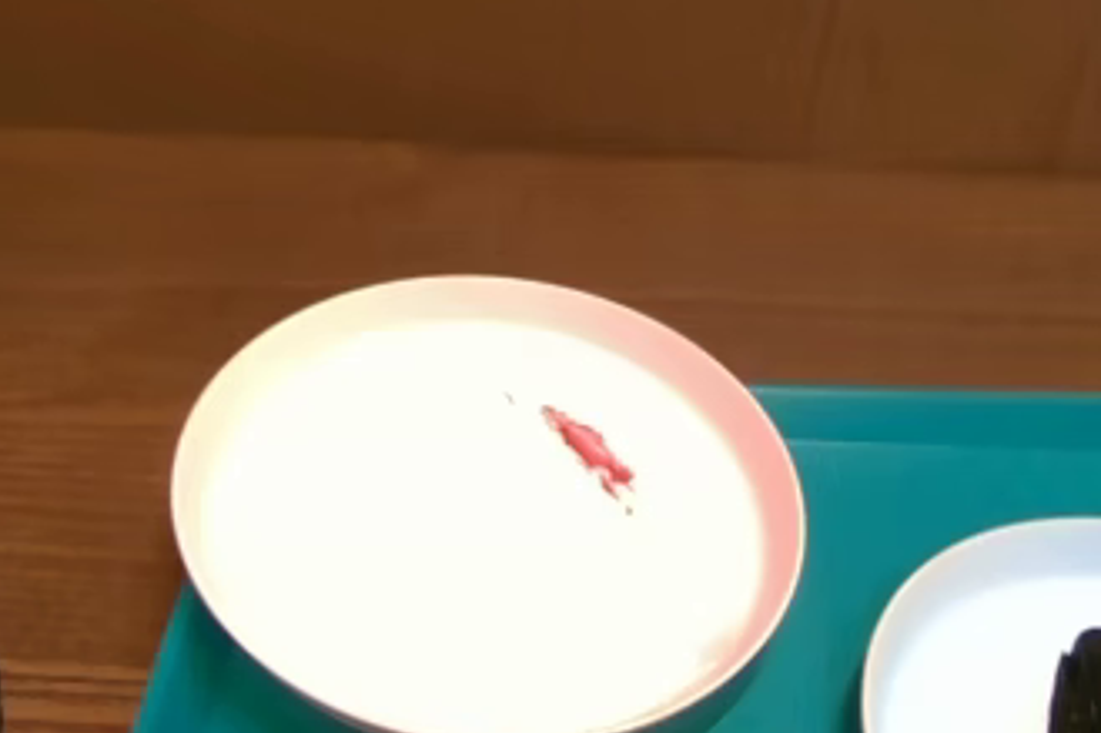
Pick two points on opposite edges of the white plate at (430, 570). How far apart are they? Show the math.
Actual size ≈ 18.0 cm
Edge pixels: (175, 512), (801, 512)
Size in pixels = 801 − 175 = 626 px
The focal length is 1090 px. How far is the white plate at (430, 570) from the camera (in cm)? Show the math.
Depth = focal length × actual size ÷ size in pixels = 1090 × 18.0 ÷ 626 = 31.3 cm
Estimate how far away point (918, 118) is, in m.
0.607
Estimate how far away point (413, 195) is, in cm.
55.2
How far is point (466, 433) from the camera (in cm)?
36.2
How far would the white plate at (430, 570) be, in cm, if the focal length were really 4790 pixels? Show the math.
Depth = focal length × actual size ÷ size in pixels = 4790 × 18.0 ÷ 626 = 137.7 cm
